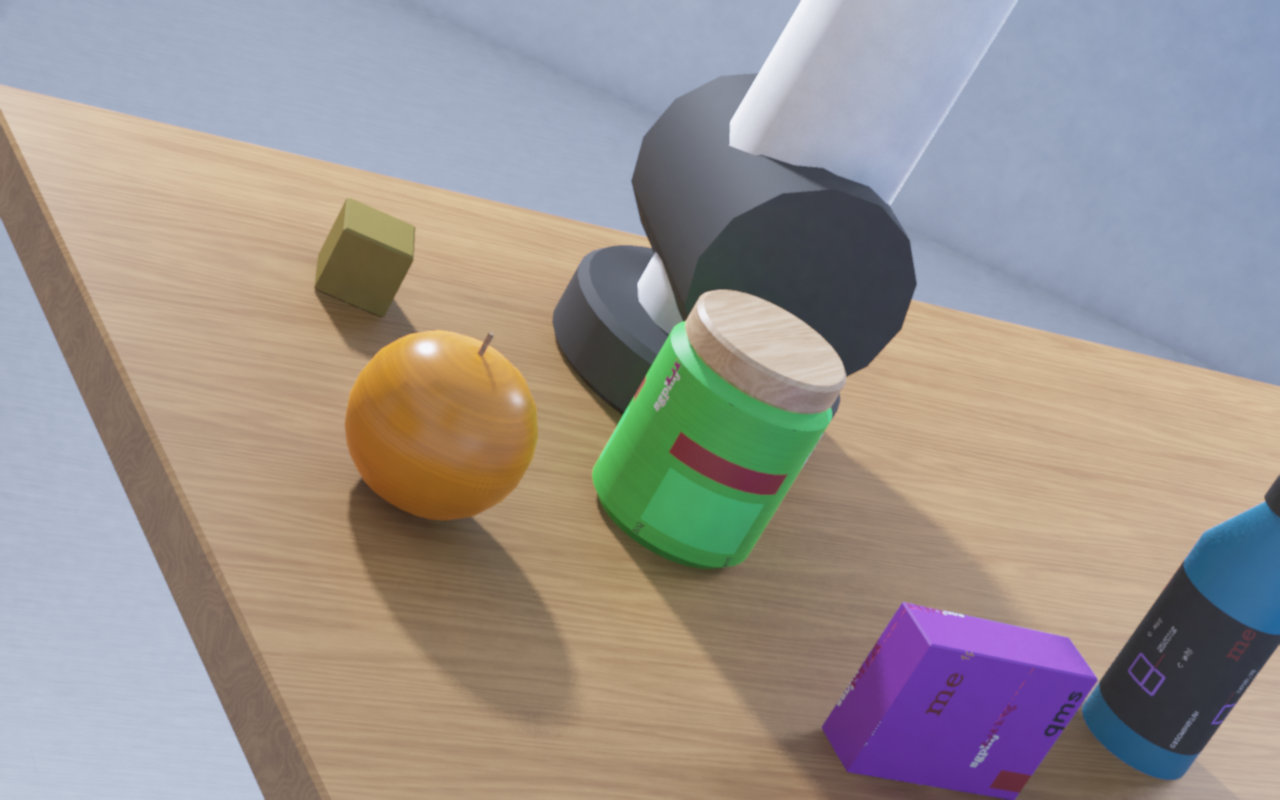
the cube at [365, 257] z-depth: 47.7 inches
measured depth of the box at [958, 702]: 42.8 inches
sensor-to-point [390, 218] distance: 48.6 inches
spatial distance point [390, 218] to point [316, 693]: 13.1 inches
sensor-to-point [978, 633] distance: 42.9 inches
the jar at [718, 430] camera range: 44.6 inches
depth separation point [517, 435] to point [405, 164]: 103.8 inches
